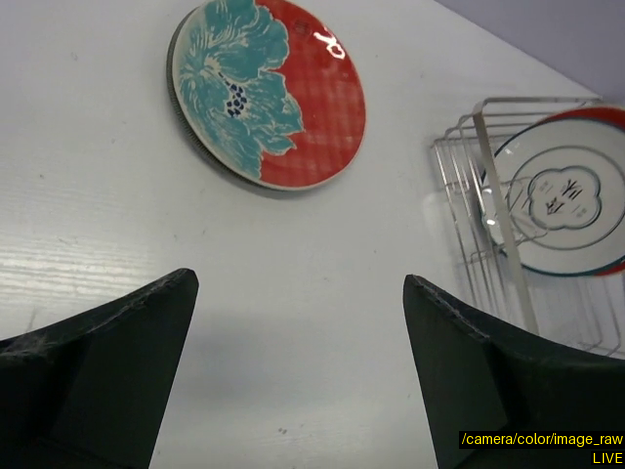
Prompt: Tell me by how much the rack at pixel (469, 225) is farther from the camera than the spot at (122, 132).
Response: by 203 mm

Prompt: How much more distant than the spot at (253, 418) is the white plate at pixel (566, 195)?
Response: The white plate at pixel (566, 195) is farther by 118 mm.

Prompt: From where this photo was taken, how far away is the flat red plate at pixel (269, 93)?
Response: It's about 401 mm away.

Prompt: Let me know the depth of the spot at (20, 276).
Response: It's 298 mm away.

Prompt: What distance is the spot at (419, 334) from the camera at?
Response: The camera is 125 mm from the spot at (419, 334).

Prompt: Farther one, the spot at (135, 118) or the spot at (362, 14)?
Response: Looks like the spot at (362, 14).

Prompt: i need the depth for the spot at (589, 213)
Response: It's roughly 471 mm from the lens.

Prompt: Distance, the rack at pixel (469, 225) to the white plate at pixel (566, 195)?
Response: About 124 mm apart.

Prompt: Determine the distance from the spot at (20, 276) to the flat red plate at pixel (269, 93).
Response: Around 278 mm, point to point.

